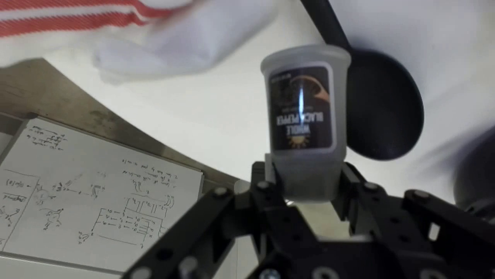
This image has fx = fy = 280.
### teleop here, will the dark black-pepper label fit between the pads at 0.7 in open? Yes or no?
No.

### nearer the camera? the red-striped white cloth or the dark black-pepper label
The dark black-pepper label.

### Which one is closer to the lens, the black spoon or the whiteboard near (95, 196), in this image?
The black spoon.

